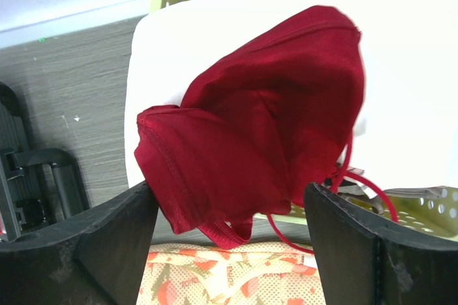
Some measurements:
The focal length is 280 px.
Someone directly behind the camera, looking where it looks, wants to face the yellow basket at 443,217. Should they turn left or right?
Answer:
right
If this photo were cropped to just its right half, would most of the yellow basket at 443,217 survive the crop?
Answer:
yes
